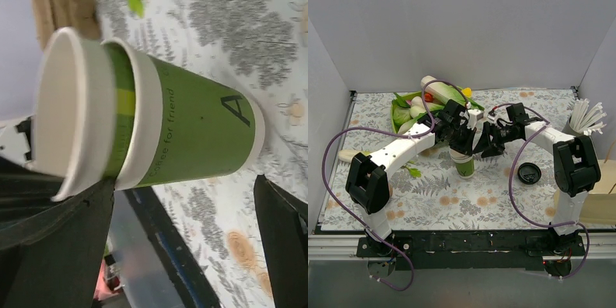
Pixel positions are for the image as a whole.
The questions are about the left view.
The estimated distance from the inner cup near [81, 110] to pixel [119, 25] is 31.7 cm.
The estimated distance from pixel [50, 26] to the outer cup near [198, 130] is 39.0 cm.
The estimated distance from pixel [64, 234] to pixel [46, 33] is 45.4 cm.
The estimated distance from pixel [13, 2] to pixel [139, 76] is 66.4 cm.
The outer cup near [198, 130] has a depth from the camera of 16.8 cm.
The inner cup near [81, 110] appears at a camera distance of 12.4 cm.
